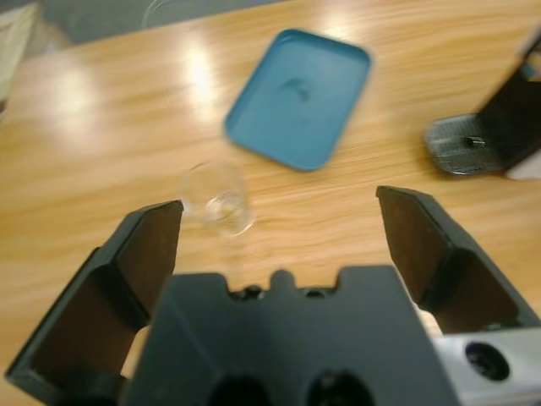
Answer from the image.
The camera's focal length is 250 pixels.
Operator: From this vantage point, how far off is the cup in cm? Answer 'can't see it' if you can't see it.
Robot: 35.5
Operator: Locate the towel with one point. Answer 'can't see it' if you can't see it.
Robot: can't see it
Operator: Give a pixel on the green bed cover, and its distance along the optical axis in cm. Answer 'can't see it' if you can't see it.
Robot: can't see it
